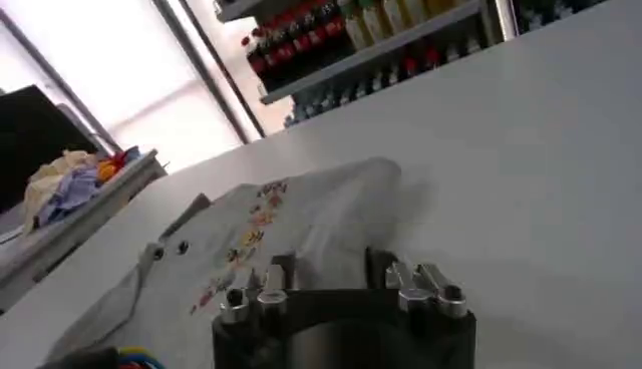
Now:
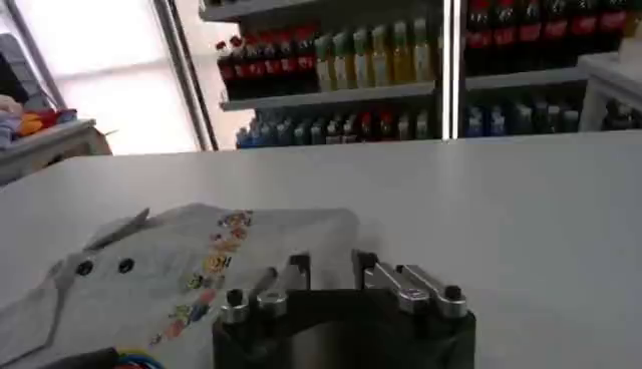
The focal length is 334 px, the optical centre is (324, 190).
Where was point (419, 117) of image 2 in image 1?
[469, 44]
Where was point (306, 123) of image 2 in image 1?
[349, 91]
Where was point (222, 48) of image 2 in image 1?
[247, 43]
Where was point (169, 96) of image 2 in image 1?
[207, 113]
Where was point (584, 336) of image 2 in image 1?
out of view
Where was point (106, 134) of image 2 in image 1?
[164, 166]
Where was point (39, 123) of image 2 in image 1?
[112, 167]
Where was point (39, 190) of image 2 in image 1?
[140, 213]
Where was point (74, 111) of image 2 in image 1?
[136, 148]
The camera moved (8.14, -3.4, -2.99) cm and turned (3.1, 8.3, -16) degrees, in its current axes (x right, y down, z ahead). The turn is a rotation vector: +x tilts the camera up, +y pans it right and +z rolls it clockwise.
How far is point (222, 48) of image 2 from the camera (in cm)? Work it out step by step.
Match in image 1: (247, 43)
Lens distortion: small
Without the rotation = (247, 43) rotated by (-3.1, -8.3, 16) degrees = (240, 37)
Parallax in x = 240 - 222 = 18 px
Pixels from centre = 240 - 324 = -84 px
Depth = (focal length * move right - pixels from centre * move ahead) / parallax = (334 * 8.14 - (-84) * (-2.99)) / 18 = (2718.76 - 251.16) / 18 = 2467.6 / 18 = 137.1 cm
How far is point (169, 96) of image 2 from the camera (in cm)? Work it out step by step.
Match in image 1: (207, 113)
Lens distortion: small
Without the rotation = (207, 113) rotated by (-3.1, -8.3, 16) degrees = (177, 90)
Parallax in x = 177 - 169 = 8 px, too small to triangulate
Estimated depth ≈ 228.0 cm
